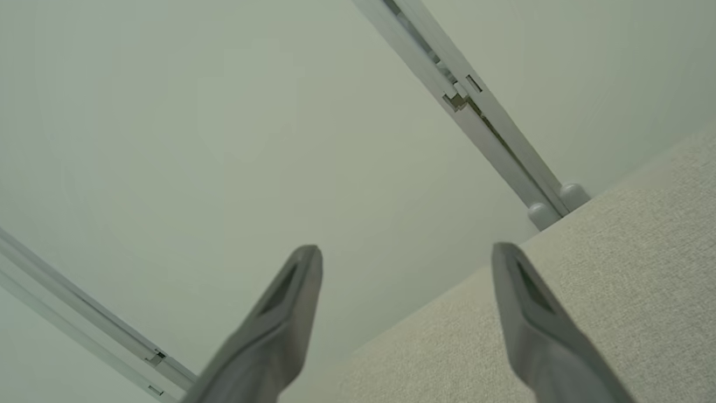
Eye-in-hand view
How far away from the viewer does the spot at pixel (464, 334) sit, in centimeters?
about 40.2 cm

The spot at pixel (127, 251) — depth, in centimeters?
about 104.1 cm

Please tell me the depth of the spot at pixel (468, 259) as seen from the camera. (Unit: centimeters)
about 85.6 cm

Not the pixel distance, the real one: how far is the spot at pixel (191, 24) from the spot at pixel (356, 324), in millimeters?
about 692 mm

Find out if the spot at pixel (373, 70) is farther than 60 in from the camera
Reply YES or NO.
NO

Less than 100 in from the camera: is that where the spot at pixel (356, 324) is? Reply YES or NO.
YES

